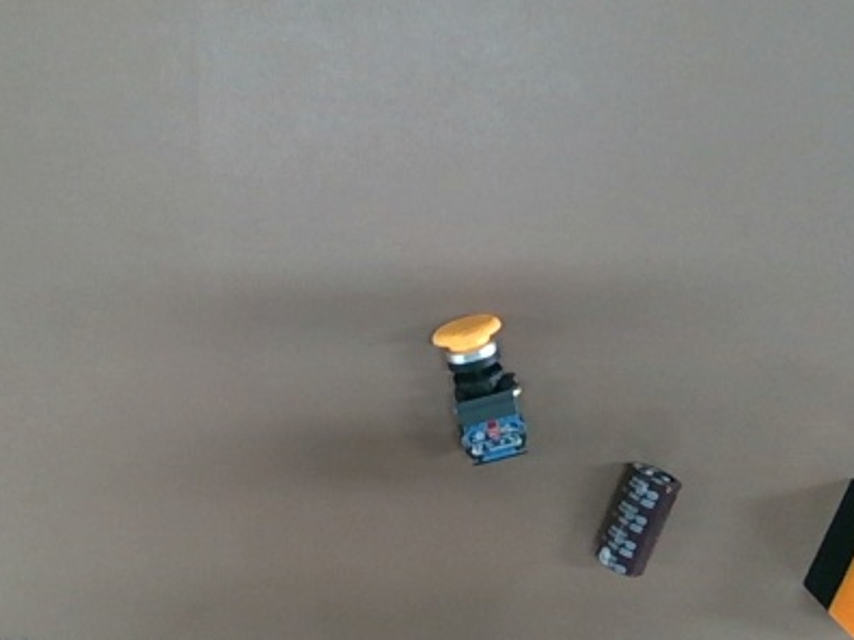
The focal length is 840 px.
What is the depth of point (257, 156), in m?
0.47
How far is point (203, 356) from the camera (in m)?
0.50
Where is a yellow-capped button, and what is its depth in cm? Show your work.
Location: (466, 335)
Opposite edges: (434, 334), (497, 334)
Size in the image = 497 − 434 = 63 px
Real size ≈ 3.6 cm
Distance from the camera = focal length × real size ÷ size in the image = 840 × 3.6 ÷ 63 = 48.0 cm
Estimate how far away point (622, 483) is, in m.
0.50
